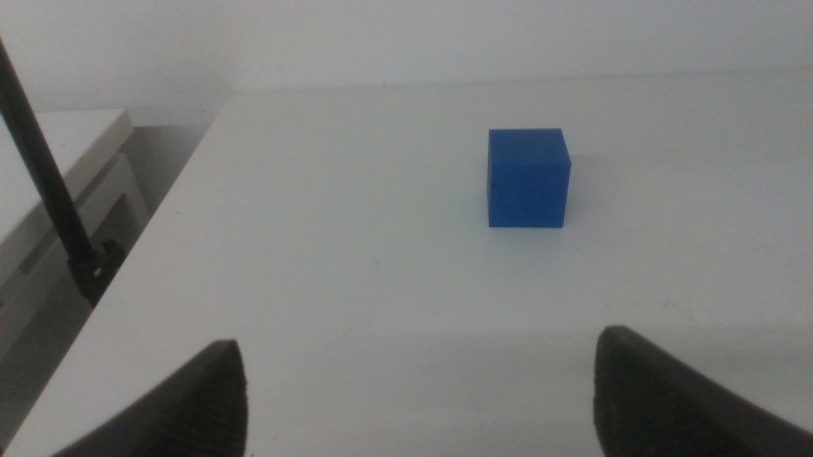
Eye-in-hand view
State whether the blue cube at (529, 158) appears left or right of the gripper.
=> right
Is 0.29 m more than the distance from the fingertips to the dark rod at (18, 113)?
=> no
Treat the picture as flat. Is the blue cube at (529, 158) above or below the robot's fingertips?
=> above
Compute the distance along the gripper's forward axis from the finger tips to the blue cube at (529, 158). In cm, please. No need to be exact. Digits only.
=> 25
